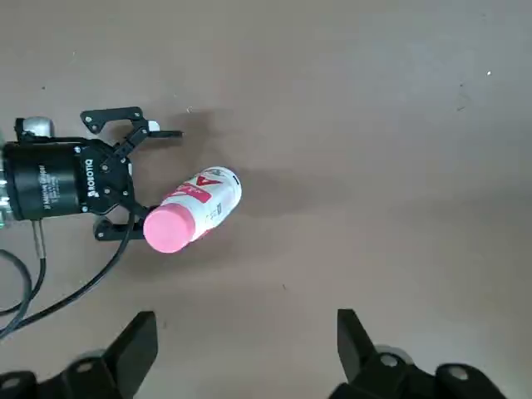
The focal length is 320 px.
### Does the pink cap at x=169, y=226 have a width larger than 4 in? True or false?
false

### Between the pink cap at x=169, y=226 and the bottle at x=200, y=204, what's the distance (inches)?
1.7

